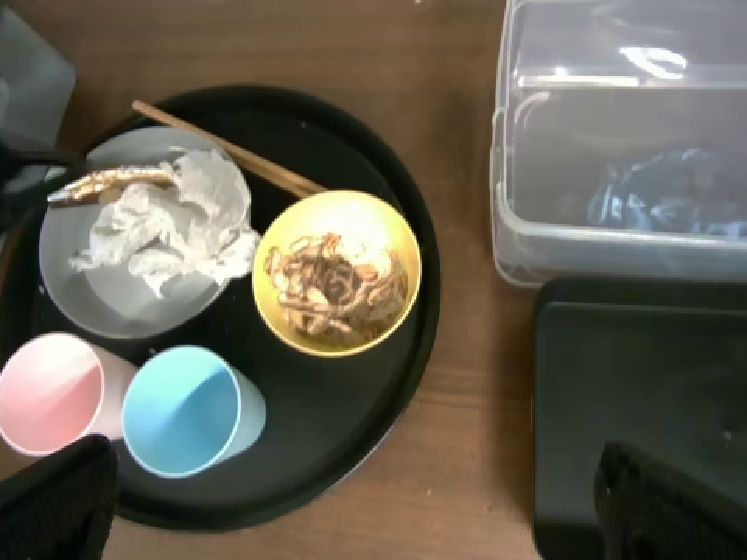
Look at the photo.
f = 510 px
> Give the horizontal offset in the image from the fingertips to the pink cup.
Close to 0.202 m to the left.
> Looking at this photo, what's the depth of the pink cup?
The pink cup sits about 0.350 m away.
